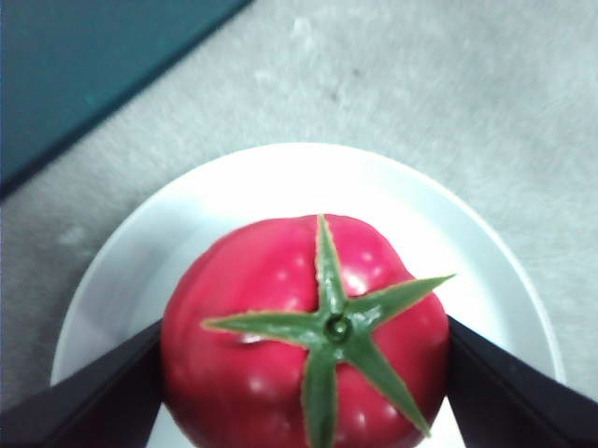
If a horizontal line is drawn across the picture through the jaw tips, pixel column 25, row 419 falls below it.
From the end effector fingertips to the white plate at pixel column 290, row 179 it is 9.2 cm.
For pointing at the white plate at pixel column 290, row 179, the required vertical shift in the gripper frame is up.
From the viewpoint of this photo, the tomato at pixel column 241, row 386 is 9.8 cm away.
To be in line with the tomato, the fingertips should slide 1.6 cm left.
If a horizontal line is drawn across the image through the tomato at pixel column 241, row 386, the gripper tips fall above it.
